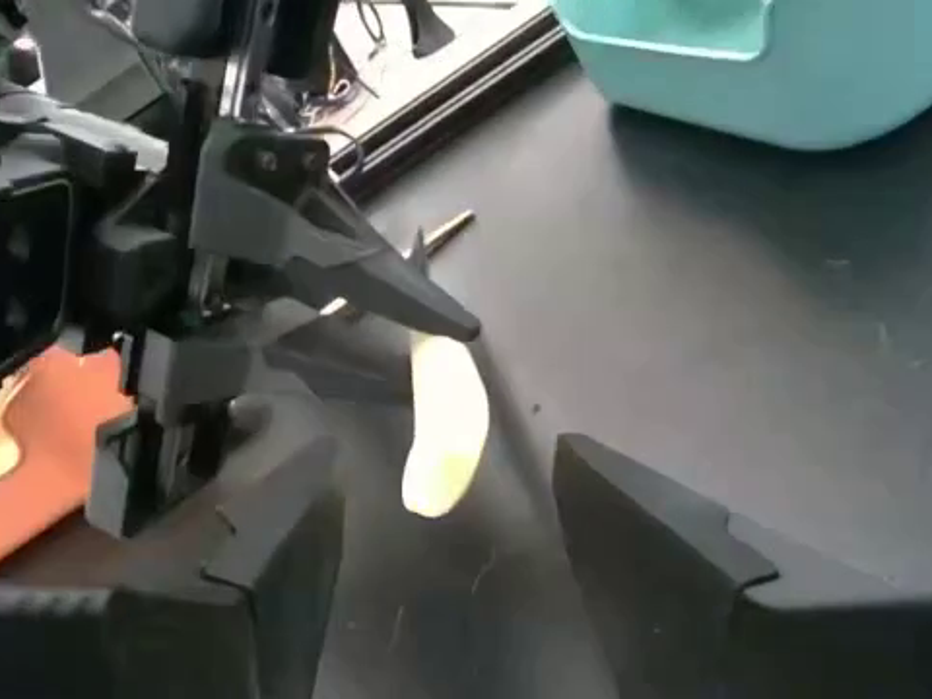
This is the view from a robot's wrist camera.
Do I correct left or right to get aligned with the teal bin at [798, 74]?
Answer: right
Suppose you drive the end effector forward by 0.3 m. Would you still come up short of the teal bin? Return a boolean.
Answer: false
